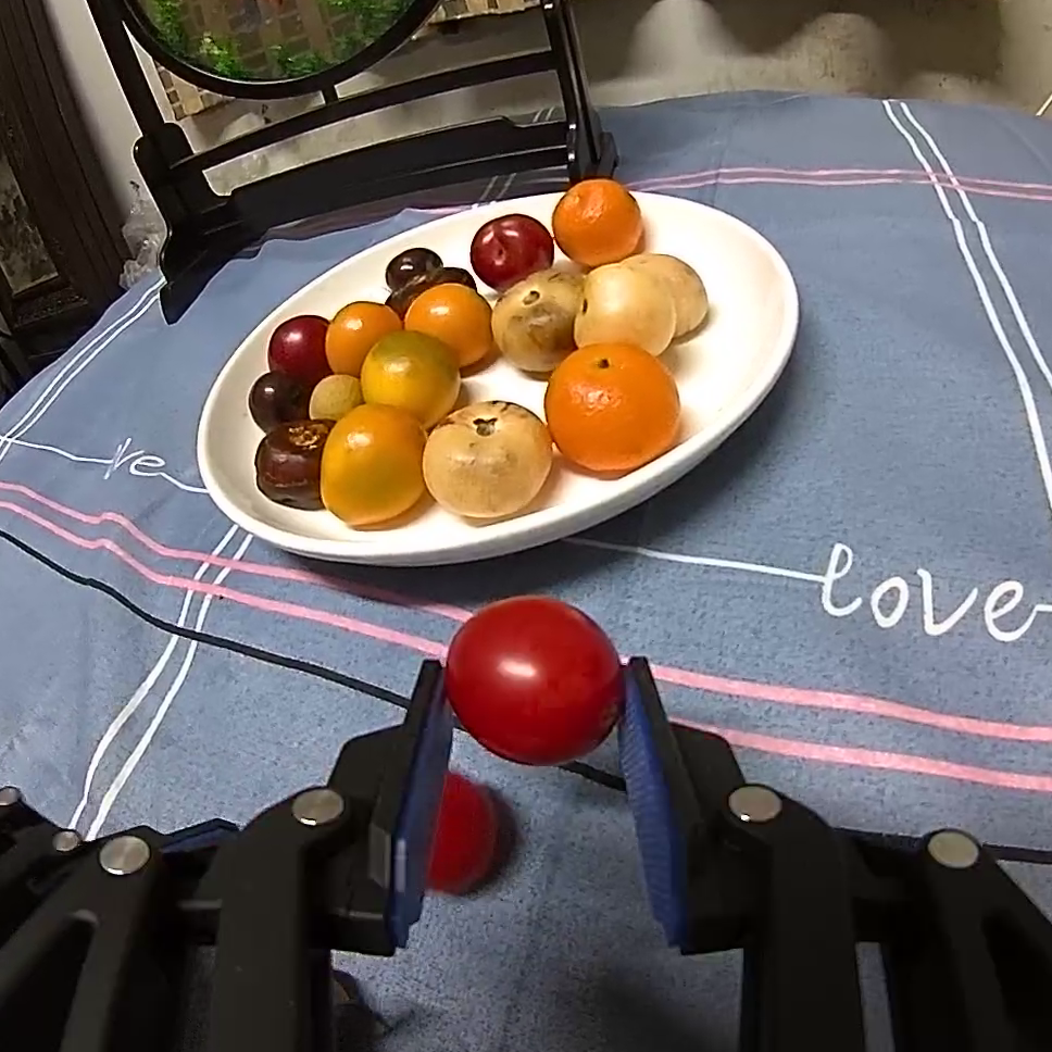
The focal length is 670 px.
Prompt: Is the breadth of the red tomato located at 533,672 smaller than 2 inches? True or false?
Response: True.

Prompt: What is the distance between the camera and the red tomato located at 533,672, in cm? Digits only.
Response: 10.3

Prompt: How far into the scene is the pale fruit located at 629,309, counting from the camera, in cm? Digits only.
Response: 22.1

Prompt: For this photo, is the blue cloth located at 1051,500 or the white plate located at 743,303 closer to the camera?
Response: blue cloth

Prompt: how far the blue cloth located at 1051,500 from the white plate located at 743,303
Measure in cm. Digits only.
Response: 14.2

